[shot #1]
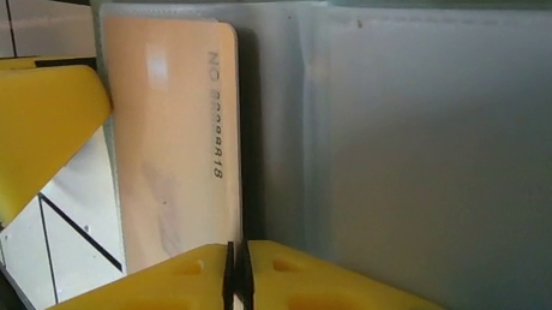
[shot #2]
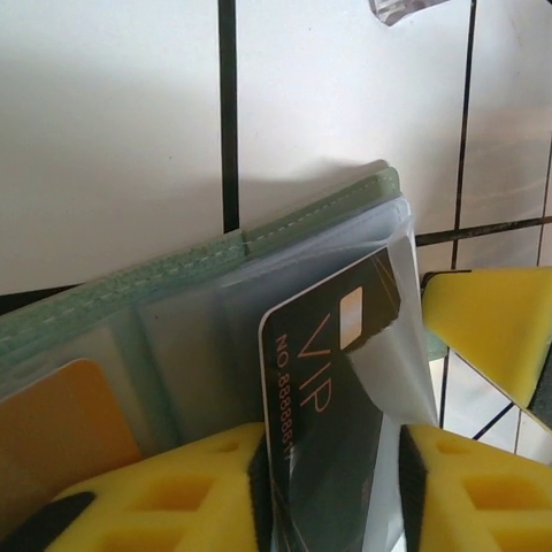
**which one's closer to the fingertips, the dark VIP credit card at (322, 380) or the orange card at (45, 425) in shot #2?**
the dark VIP credit card

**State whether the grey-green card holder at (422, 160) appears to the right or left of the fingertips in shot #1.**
right

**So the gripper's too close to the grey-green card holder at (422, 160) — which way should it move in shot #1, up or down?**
down

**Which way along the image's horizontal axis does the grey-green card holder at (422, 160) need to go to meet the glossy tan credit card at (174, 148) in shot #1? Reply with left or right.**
left

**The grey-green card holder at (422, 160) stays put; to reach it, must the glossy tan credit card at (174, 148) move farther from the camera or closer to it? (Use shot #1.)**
closer

